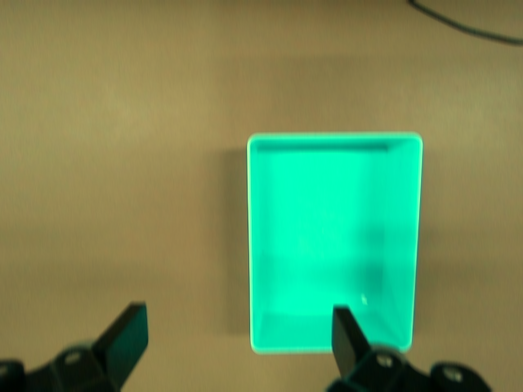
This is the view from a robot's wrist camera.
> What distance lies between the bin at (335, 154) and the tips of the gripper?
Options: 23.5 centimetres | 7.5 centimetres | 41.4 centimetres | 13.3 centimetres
41.4 centimetres
